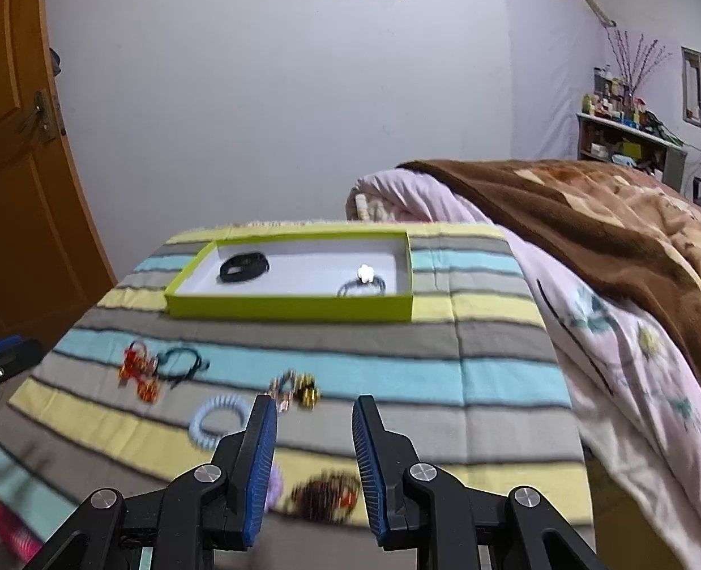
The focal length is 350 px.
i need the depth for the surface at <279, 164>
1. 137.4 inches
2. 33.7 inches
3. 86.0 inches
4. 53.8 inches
4

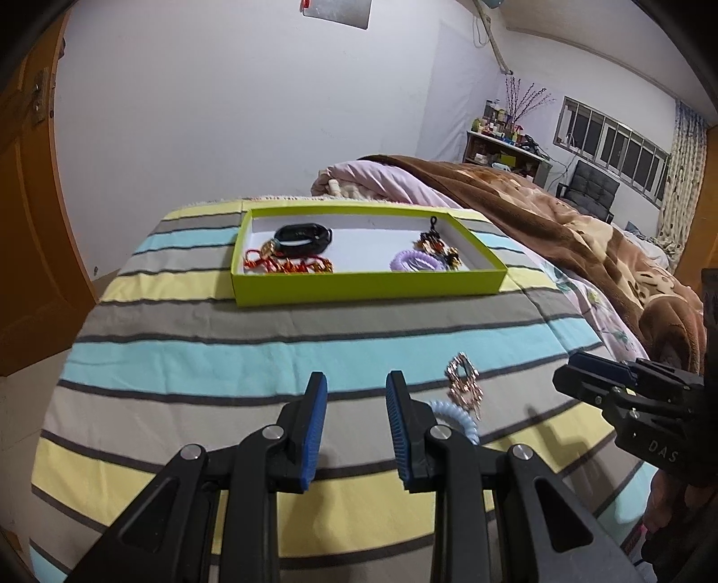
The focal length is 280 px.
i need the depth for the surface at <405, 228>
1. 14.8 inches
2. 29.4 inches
1

